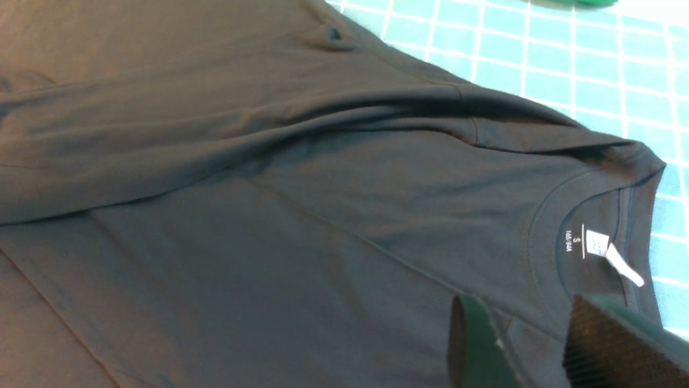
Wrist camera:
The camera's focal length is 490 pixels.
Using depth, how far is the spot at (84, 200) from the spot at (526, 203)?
36.1 centimeters
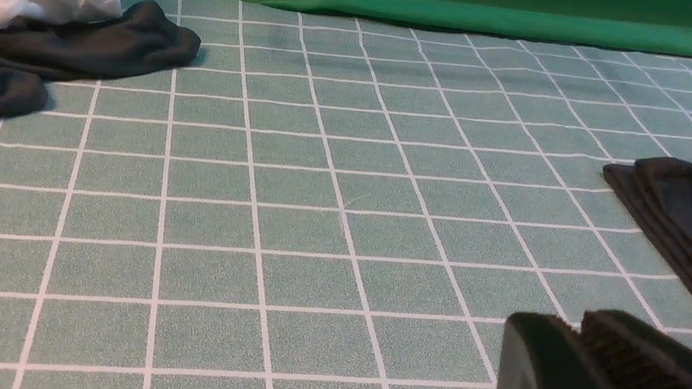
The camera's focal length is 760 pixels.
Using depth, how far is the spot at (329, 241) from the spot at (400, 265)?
3.7 centimeters
